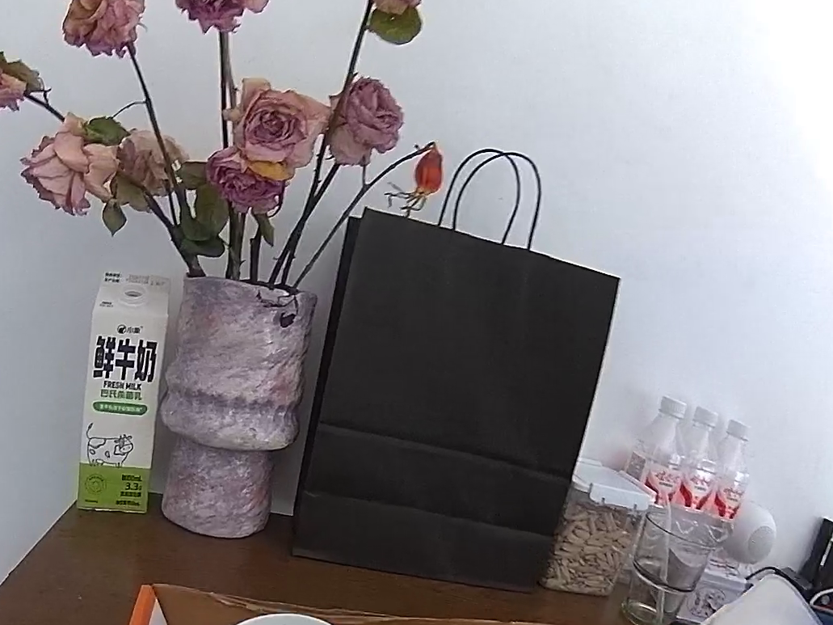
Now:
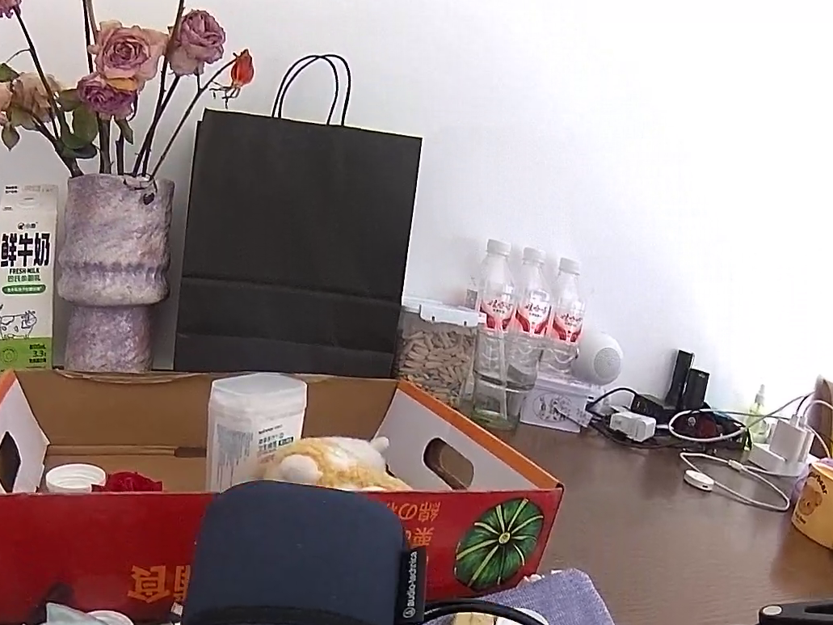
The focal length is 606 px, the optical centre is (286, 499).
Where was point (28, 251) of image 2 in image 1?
[129, 362]
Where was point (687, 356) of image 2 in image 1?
[830, 526]
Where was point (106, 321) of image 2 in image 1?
[219, 464]
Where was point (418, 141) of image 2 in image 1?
[615, 281]
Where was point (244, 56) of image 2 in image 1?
[430, 152]
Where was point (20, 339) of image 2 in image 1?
[111, 467]
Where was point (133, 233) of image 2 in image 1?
[264, 362]
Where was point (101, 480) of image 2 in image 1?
out of view
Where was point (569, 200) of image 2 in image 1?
[744, 351]
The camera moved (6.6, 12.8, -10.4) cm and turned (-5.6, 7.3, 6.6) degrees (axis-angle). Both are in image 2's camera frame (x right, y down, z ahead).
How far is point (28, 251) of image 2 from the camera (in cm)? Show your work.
In image 1: (129, 362)
Lens distortion: too large to triangulate
Depth by eye ≈ 61.6 cm
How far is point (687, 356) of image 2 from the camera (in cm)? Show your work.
In image 1: (830, 526)
Lens distortion: too large to triangulate
Depth by eye ≈ 85.6 cm
